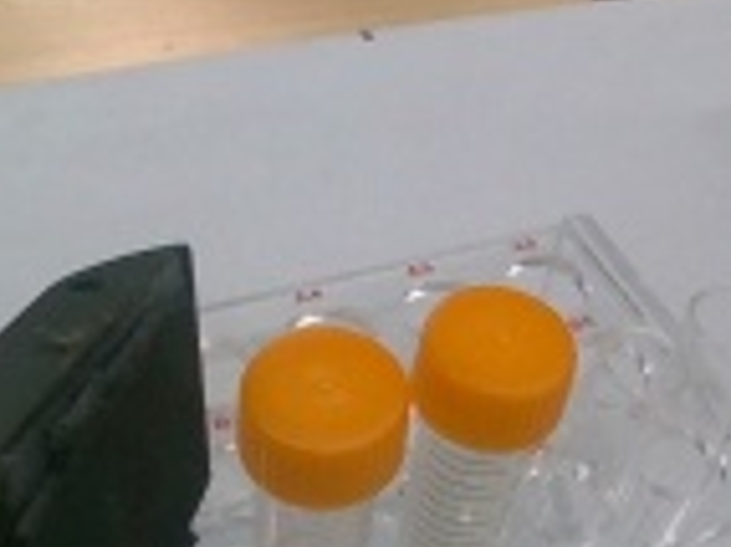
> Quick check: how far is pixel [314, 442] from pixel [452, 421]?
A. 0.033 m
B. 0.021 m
B
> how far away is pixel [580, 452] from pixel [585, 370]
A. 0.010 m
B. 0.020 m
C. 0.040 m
B
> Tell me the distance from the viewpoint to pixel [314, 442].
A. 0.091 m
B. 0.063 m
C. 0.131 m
C
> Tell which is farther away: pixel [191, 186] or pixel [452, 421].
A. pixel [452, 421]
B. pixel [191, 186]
B
